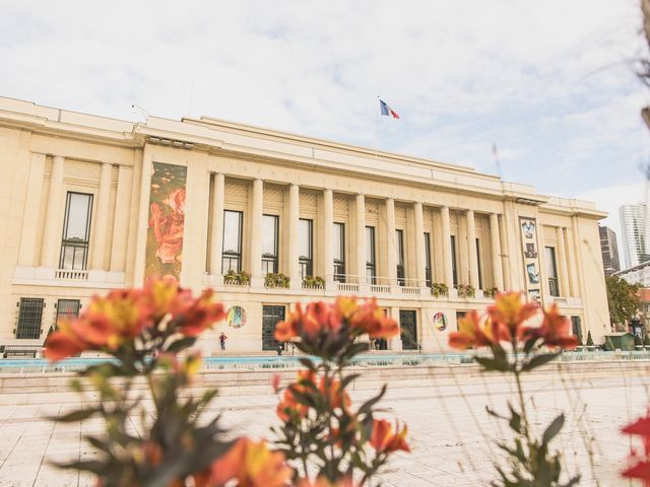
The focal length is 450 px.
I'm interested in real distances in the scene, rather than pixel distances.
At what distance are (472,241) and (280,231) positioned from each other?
52.3 ft

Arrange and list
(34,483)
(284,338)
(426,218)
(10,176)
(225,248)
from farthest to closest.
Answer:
(426,218), (225,248), (10,176), (34,483), (284,338)

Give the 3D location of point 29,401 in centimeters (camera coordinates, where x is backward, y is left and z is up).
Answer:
(-1129, 747, -400)

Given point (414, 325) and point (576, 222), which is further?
point (576, 222)

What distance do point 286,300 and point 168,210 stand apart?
944 centimetres

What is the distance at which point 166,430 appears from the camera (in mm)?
785

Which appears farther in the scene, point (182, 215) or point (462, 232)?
point (462, 232)

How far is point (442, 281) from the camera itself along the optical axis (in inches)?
1423

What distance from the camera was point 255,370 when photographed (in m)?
14.2

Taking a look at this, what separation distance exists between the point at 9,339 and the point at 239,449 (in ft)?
90.4

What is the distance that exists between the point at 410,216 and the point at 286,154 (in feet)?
38.4

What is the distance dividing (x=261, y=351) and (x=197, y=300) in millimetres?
27565

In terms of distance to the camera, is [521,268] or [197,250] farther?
[521,268]

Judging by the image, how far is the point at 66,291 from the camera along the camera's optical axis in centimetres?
2481

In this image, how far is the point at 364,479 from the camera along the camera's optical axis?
4.91ft

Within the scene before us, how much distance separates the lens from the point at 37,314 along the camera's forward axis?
2367cm

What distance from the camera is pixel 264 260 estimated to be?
31906 mm

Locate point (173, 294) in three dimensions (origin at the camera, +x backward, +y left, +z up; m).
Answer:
(-1.14, 0.39, -0.13)

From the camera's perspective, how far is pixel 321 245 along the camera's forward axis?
33.0 metres

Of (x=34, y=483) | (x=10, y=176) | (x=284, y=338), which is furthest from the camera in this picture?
(x=10, y=176)

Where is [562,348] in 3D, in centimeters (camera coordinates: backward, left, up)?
(-159, -84, -37)

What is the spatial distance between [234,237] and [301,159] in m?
7.33

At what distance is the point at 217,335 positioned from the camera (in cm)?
2741
